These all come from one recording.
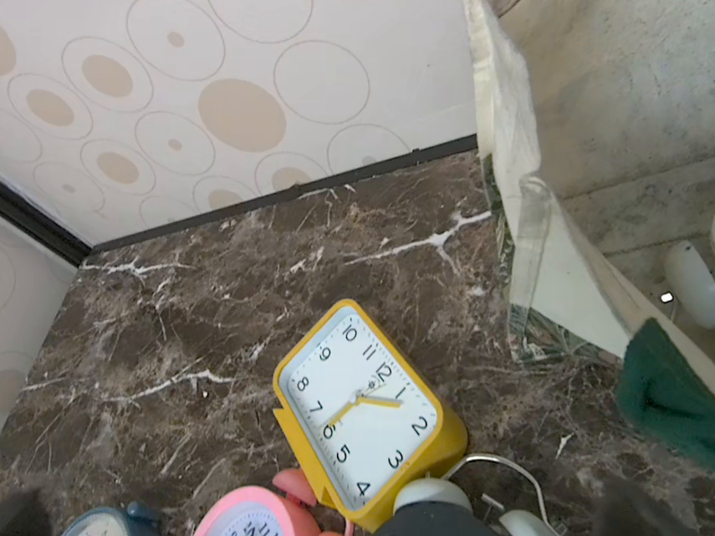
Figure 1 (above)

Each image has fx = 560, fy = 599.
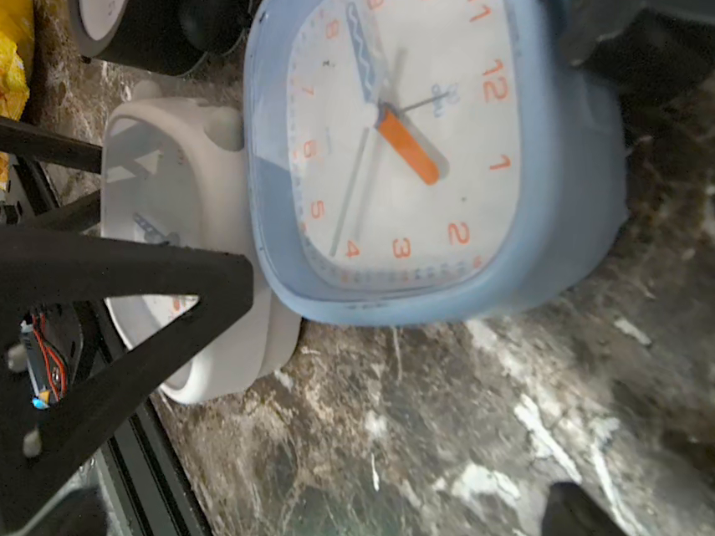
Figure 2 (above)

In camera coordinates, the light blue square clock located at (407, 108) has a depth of 5.1 inches.
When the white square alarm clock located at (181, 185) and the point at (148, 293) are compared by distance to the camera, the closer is the point at (148, 293).
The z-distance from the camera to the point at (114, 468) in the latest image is 12.2 inches.
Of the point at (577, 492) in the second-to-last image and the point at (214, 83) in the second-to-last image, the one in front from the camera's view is the point at (577, 492) in the second-to-last image.
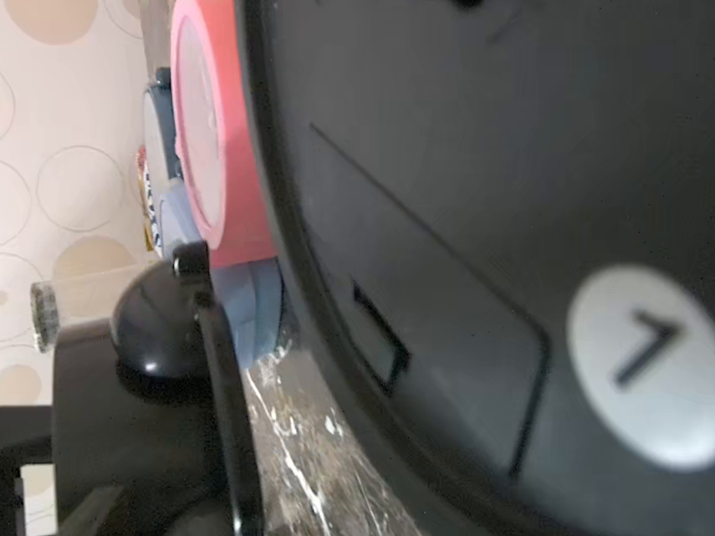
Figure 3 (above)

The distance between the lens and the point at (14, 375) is 27.8 inches.
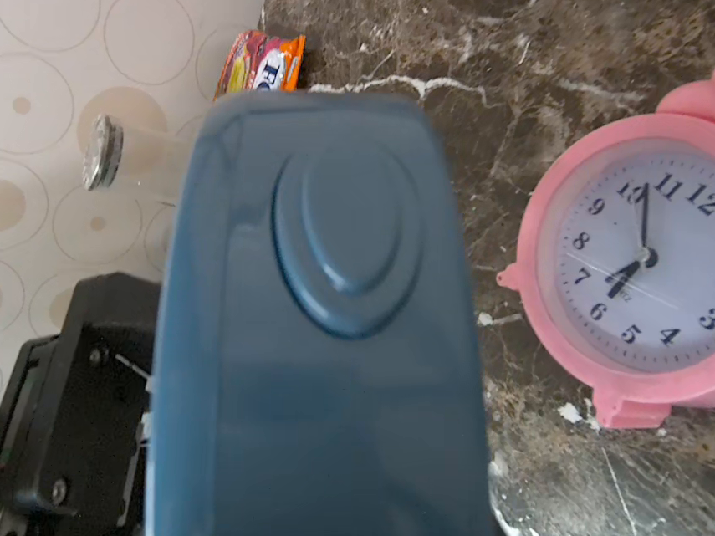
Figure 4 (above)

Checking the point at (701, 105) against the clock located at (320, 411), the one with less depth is the clock located at (320, 411).
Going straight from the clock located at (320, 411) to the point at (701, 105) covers 8.8 inches.
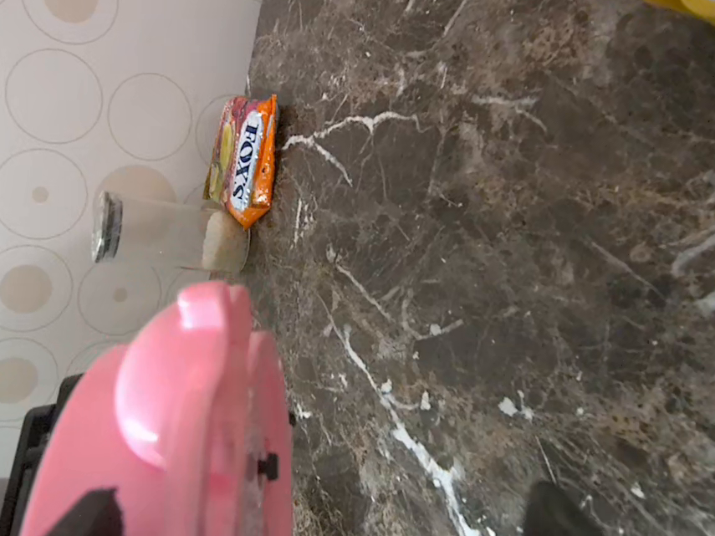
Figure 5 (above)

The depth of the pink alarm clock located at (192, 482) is 3.6 inches.
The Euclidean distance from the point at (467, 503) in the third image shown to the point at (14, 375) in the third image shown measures 31.1 inches.
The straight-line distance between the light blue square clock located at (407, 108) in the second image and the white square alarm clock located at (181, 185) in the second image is 3.1 inches.
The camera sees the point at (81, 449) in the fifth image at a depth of 4.3 inches.
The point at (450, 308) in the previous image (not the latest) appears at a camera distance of 3.1 inches.
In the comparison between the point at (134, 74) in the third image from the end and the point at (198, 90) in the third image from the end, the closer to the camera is the point at (198, 90) in the third image from the end.
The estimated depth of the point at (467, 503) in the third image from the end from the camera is 2.6 inches.
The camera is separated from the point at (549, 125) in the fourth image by 12.0 inches.
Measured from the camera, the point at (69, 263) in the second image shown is 4.6 inches away.
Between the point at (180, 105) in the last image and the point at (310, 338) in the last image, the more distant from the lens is the point at (180, 105) in the last image.
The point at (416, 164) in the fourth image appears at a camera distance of 3.2 inches.
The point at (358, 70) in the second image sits 5.4 inches from the camera.
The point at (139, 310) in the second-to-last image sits 7.6 inches from the camera.
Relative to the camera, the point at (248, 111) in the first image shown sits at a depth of 24.5 inches.
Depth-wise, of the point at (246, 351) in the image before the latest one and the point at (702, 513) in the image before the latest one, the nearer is the point at (246, 351) in the image before the latest one.
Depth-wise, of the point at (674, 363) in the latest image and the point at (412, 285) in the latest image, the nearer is the point at (674, 363) in the latest image.
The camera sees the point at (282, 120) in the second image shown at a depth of 6.2 inches.
